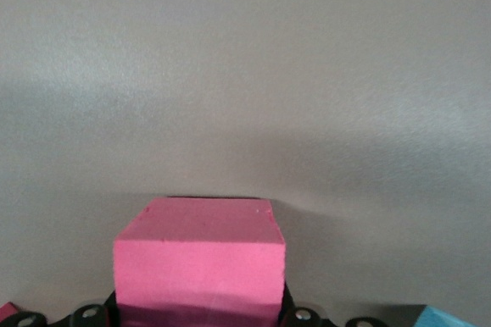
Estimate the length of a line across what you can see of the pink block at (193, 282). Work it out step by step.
Actual span ≈ 5.9 cm
Endpoints: (115, 282), (283, 282)
Apparent span = 283 − 115 = 168 px
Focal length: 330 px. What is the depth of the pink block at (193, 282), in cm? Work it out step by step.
Distance = focal length × actual span / apparent span = 330 × 5.9 / 168 = 11.6 cm
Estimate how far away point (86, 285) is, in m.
0.191
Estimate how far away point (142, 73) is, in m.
0.170
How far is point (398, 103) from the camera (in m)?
0.164
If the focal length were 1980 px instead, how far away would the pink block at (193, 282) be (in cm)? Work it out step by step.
Distance = focal length × actual span / apparent span = 1980 × 5.9 / 168 = 69.5 cm
